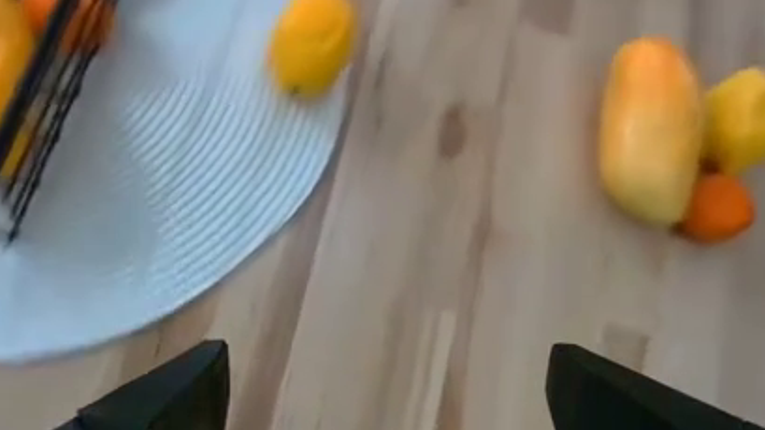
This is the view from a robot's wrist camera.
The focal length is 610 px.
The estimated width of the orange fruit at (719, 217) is 3.9 cm.
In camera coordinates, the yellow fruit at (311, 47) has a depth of 32.8 cm.
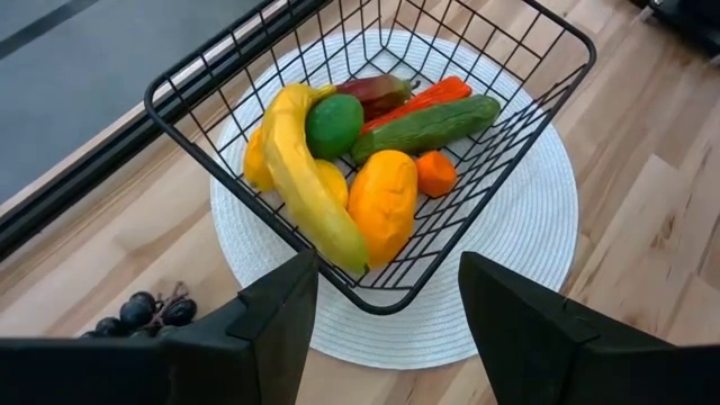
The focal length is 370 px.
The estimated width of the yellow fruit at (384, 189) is 5.4 cm.
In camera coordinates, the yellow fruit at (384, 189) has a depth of 30.5 cm.
